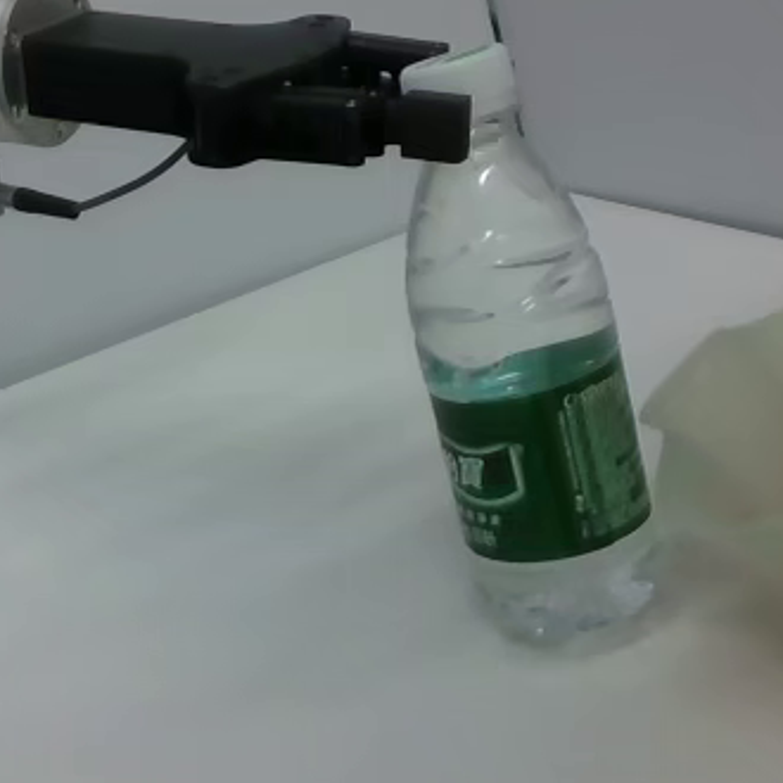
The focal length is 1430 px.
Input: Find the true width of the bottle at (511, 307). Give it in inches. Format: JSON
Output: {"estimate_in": 2.3}
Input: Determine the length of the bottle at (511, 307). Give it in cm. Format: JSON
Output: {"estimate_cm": 18.4}
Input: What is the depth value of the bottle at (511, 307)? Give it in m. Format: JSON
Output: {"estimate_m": 0.407}
